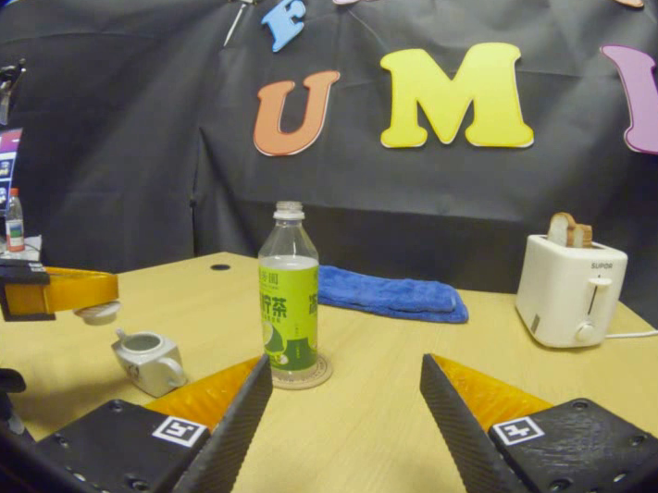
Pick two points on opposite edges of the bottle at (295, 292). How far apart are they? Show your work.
Physical size ≈ 5.5 cm
Opposite edges: (260, 292), (316, 292)
Size in the image = 316 − 260 = 56 px
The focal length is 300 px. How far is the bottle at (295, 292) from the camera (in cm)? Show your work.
Depth = focal length × physical size / size in the image = 300 × 5.5 / 56 = 29.5 cm
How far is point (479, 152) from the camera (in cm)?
57.4
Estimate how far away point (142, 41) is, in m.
0.818
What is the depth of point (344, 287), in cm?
57.2
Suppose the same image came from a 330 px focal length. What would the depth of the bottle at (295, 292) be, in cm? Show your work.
Depth = focal length × physical size / size in the image = 330 × 5.5 / 56 = 32.4 cm
